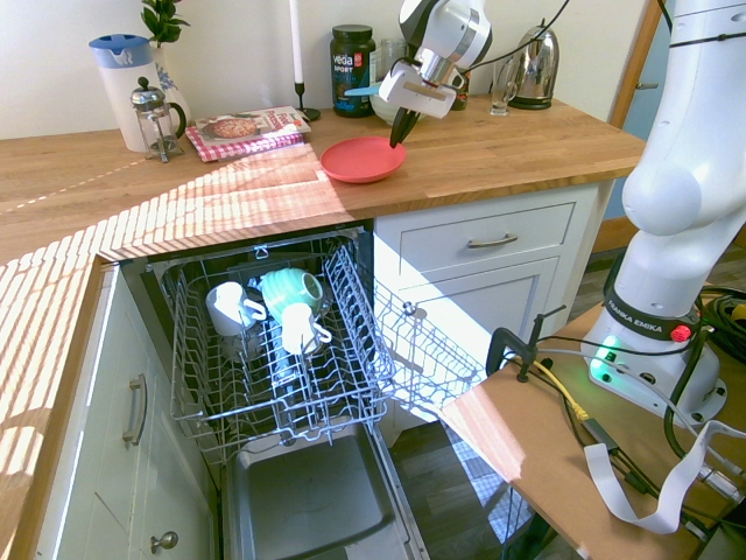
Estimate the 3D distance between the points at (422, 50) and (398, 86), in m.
0.089
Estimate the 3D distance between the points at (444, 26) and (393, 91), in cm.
17.1
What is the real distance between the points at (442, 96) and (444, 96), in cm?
0.7
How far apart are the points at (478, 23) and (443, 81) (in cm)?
15.3
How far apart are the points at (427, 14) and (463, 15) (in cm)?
7.2
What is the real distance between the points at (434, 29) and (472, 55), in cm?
9.0
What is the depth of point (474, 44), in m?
0.831
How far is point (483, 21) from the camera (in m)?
0.824
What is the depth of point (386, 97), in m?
0.946
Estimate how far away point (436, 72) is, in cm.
94.2
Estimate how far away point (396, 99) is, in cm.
96.1
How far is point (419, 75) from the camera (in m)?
0.949
